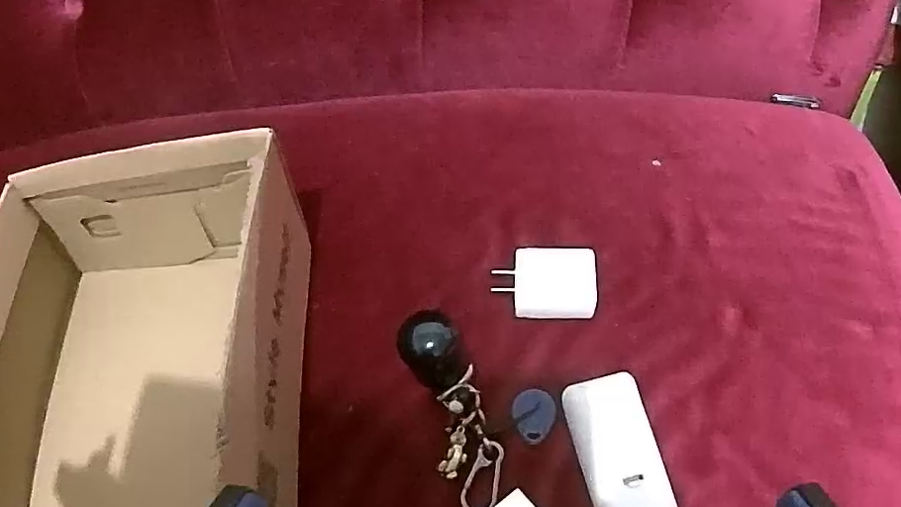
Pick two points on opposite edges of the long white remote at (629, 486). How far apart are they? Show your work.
Actual span ≈ 4.6 cm
Endpoints: (591, 499), (667, 474)
Apparent span = √((667 − 591)² + (499 − 474)²) = 80 px
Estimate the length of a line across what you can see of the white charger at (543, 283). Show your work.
Actual span ≈ 5.2 cm
Endpoints: (512, 283), (596, 283)
Apparent span = 596 − 512 = 84 px
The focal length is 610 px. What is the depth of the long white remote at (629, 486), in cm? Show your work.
Depth = focal length × actual span / apparent span = 610 × 4.6 / 80 = 35.1 cm
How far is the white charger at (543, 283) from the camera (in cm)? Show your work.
Depth = focal length × actual span / apparent span = 610 × 5.2 / 84 = 37.8 cm
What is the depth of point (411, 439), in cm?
35.3
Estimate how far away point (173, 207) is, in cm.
35.8
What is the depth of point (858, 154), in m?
0.504
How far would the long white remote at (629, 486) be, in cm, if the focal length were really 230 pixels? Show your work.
Depth = focal length × actual span / apparent span = 230 × 4.6 / 80 = 13.2 cm
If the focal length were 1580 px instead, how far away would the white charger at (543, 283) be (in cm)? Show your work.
Depth = focal length × actual span / apparent span = 1580 × 5.2 / 84 = 97.8 cm
